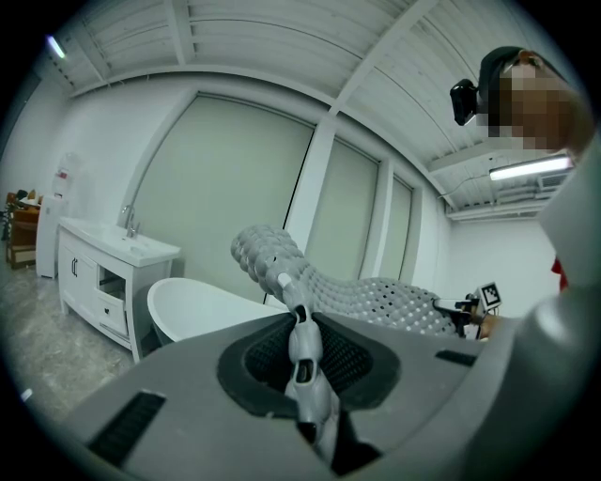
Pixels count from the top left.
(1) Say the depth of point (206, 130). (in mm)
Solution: 1060 millimeters
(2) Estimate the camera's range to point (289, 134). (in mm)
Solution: 1328 millimeters
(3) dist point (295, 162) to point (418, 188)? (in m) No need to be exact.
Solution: 1.96 meters
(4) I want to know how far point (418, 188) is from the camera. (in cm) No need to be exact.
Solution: 180 centimeters
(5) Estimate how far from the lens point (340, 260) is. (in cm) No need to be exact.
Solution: 150 centimeters
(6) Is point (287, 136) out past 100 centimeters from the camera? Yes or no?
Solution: Yes
